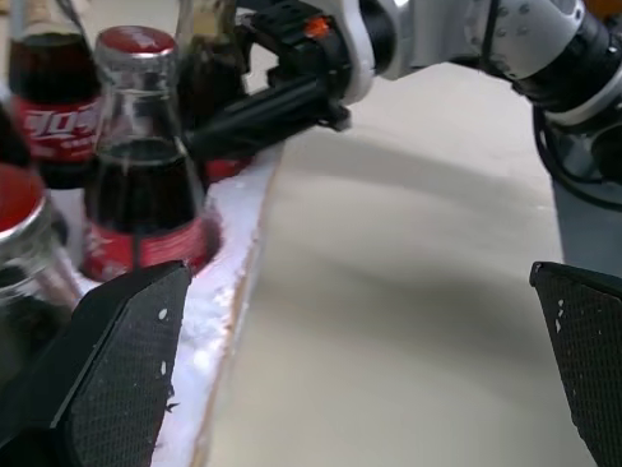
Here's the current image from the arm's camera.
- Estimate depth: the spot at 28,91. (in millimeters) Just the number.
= 262
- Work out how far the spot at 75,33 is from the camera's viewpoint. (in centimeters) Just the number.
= 26
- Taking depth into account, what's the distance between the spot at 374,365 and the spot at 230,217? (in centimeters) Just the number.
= 13
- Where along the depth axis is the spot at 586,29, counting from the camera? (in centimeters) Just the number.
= 29
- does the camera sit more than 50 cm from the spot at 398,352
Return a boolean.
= False
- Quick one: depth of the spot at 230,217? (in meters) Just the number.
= 0.26
